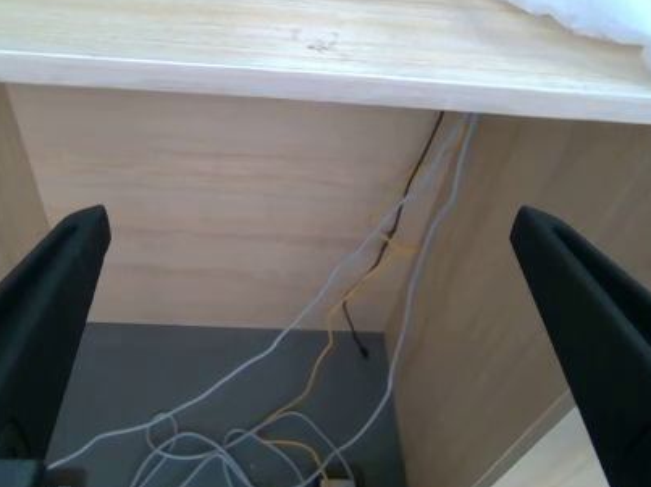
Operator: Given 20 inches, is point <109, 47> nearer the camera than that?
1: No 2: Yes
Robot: 2
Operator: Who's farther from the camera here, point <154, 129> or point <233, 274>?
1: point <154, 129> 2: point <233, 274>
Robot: 2
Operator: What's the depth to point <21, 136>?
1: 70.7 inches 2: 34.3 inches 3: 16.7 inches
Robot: 2
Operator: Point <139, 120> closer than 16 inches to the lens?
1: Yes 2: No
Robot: 2
